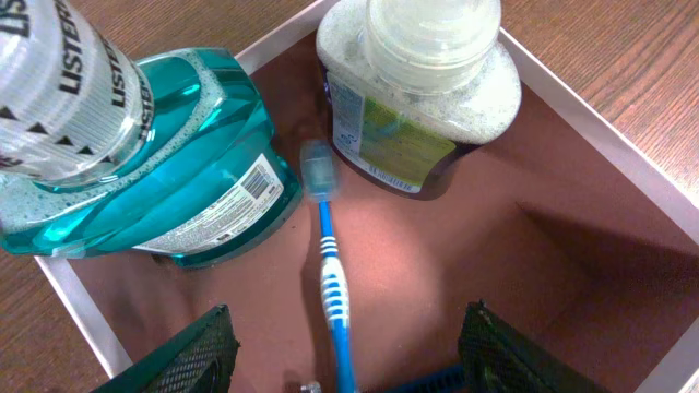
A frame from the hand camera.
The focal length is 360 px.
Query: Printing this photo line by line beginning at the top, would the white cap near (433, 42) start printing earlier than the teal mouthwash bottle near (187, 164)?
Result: Yes
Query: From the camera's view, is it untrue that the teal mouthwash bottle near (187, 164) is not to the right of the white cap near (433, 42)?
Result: No
